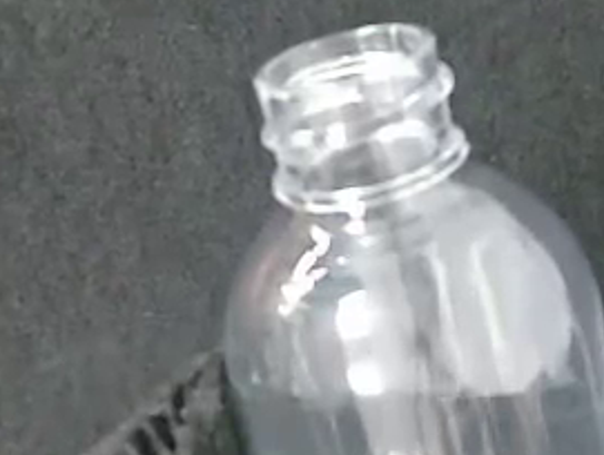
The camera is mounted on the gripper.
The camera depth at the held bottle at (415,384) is 11 centimetres.
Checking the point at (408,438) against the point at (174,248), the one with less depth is the point at (408,438).
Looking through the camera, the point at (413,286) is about 11 centimetres away.
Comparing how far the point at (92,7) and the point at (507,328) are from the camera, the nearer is the point at (507,328).
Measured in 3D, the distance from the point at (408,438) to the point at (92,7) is 15 centimetres.
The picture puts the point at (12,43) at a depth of 23 centimetres.
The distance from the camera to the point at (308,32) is 22 centimetres.
